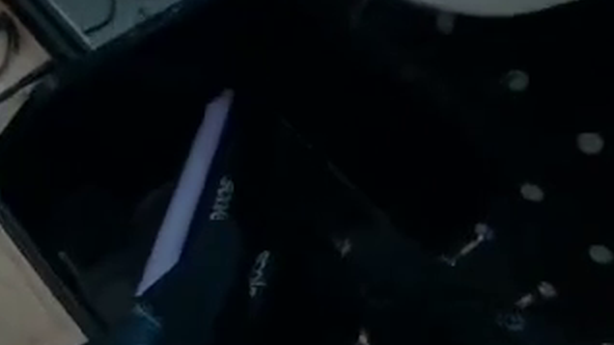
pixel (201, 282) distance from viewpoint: 3.2 in
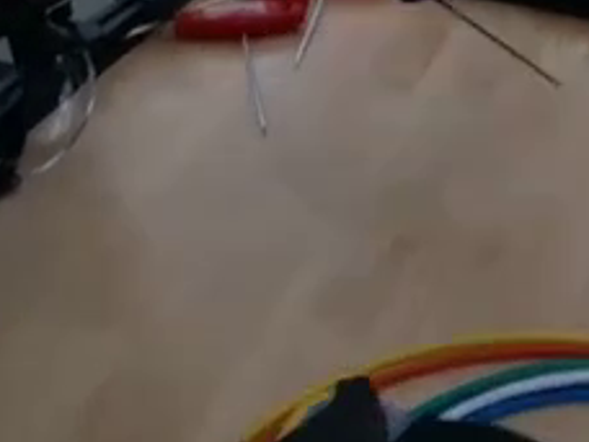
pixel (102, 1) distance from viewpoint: 21.4 in
